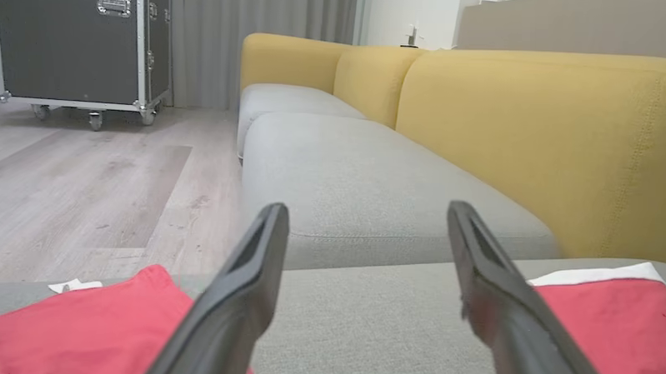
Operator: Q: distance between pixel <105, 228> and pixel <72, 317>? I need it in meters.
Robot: 1.08 m
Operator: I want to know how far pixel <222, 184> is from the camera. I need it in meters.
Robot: 1.75 m
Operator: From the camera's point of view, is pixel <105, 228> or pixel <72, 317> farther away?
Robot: pixel <105, 228>
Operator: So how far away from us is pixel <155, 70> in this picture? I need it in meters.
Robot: 2.60 m
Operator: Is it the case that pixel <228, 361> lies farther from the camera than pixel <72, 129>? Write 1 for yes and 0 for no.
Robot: 0
